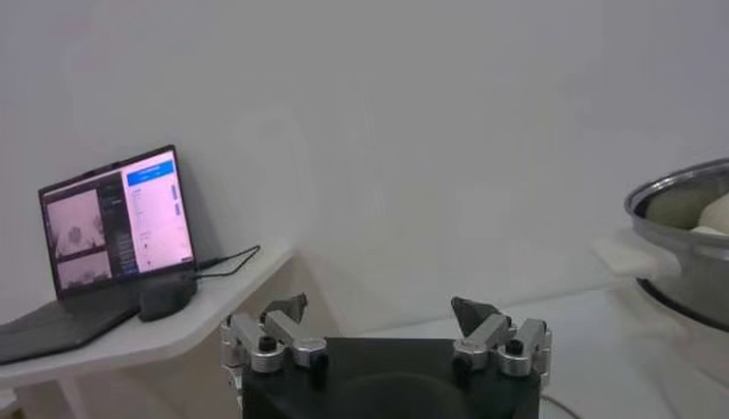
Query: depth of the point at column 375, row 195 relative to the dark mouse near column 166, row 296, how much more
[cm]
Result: roughly 17.2 cm
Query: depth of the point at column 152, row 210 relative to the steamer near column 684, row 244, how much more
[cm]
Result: roughly 44.7 cm
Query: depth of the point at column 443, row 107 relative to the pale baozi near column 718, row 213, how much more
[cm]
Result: roughly 24.6 cm
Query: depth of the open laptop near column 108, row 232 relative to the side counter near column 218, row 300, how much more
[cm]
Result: roughly 25.2 cm
